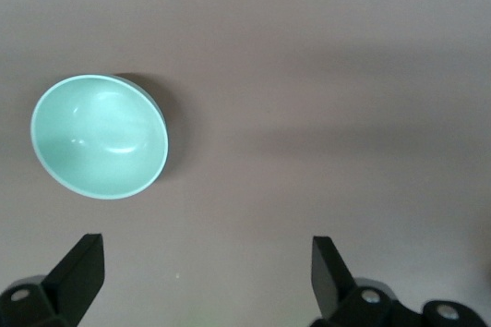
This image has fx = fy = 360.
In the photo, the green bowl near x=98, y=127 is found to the left of the gripper.
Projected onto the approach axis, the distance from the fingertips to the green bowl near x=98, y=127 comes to 24.1 cm.
